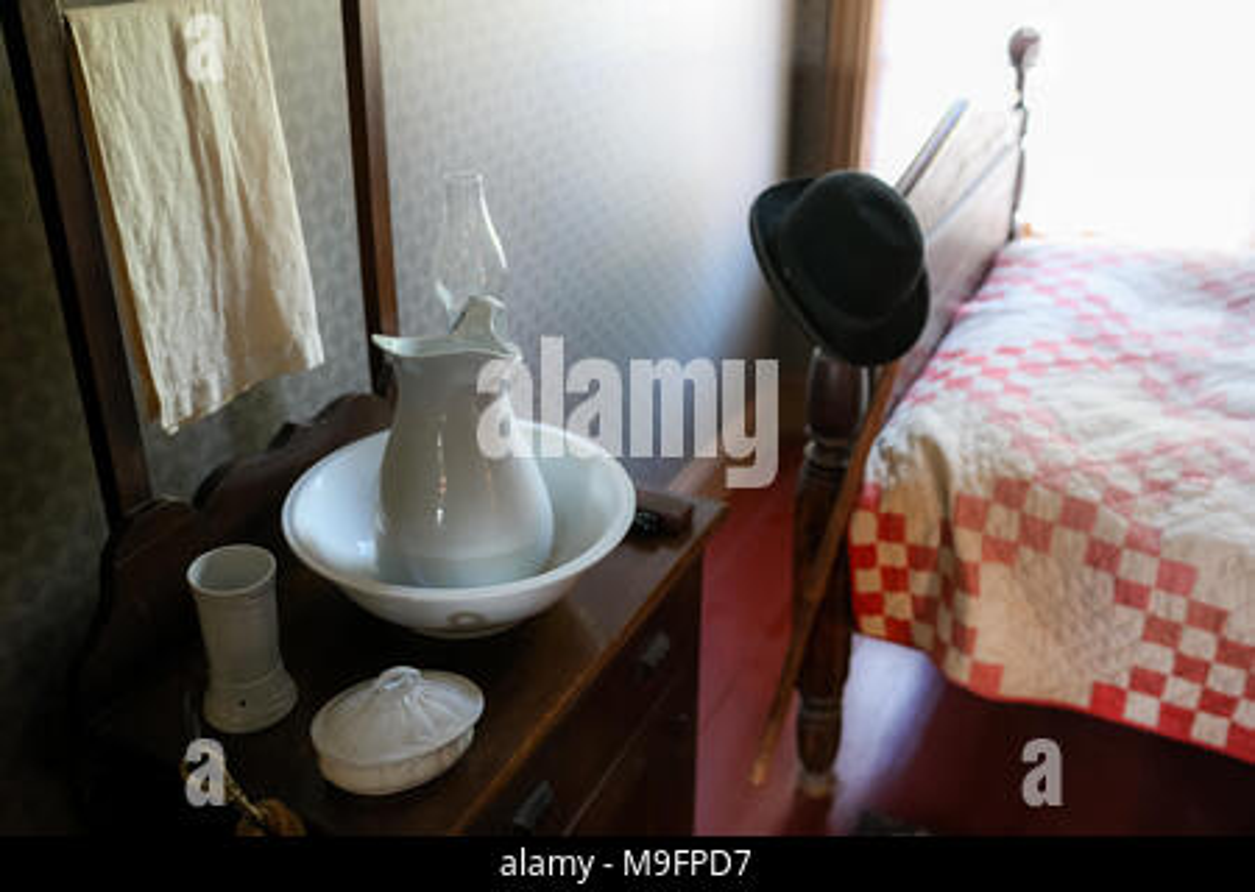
Depth estimate for the white ceramic pitcher at pixel (455, 469), please.
Answer:
around 1.60 m
How much more distant than pixel (324, 659) is pixel (1019, 659)?
Answer:
around 0.60 m
Checking: how far is the white ceramic pitcher at pixel (455, 469) from the black bowler hat at pixel (846, 263)?
Answer:
around 0.58 m
How far off is the black bowler hat at pixel (846, 263) from whoever took this picture?
Answer:
around 1.92 m
Depth of pixel (185, 667) from the viewer?
Answer:
around 1.63 m
Along the viewing direction, how far away is pixel (988, 745)?
Answer:
around 2.70 m
I need the actual distance from pixel (324, 659) to pixel (1019, 659), not the on-screen one.
Answer:
around 1.03 m
